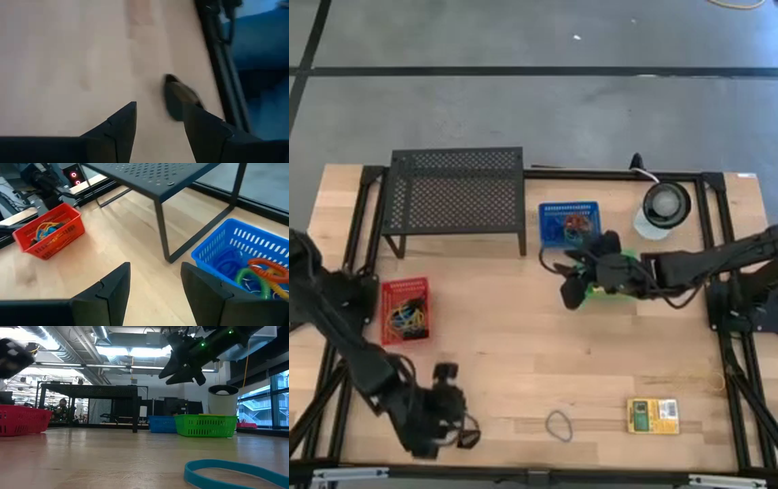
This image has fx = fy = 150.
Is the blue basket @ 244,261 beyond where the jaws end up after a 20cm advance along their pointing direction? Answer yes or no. no
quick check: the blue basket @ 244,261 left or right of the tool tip right
